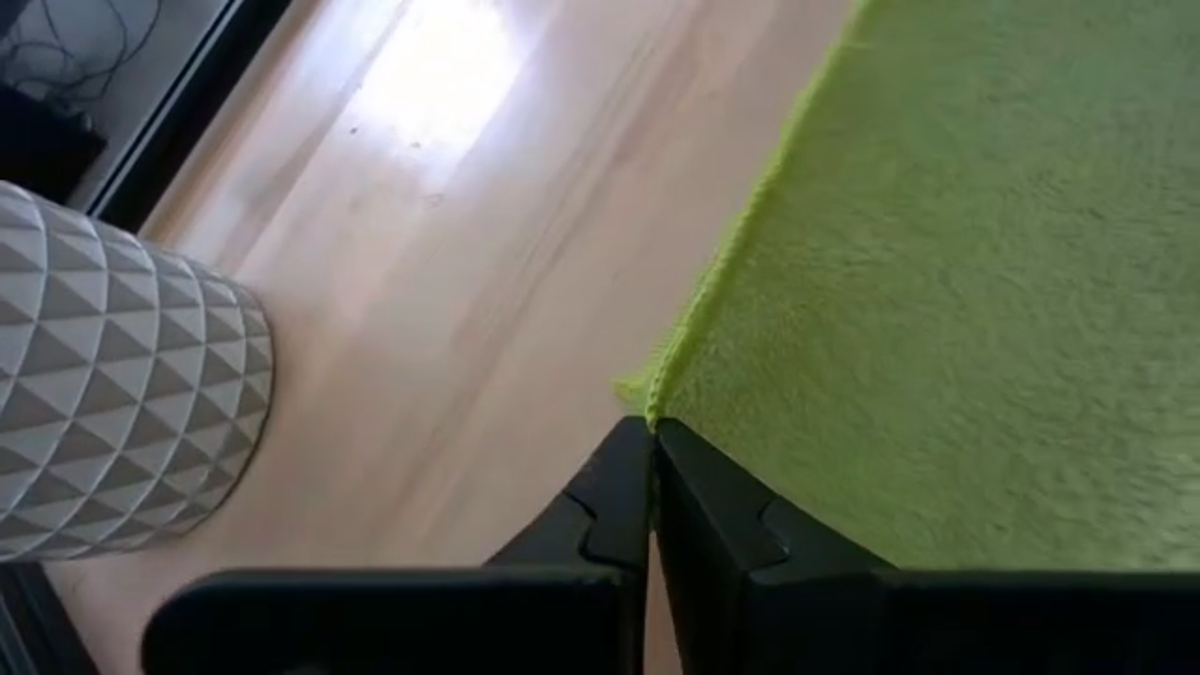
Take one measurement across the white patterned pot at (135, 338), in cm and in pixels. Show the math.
Actual span ≈ 12.0 cm
Edges: (135, 239), (135, 548)
Span in the image = 548 − 239 = 309 px
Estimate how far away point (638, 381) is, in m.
0.194
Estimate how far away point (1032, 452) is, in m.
0.146
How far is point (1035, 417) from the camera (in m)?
0.148
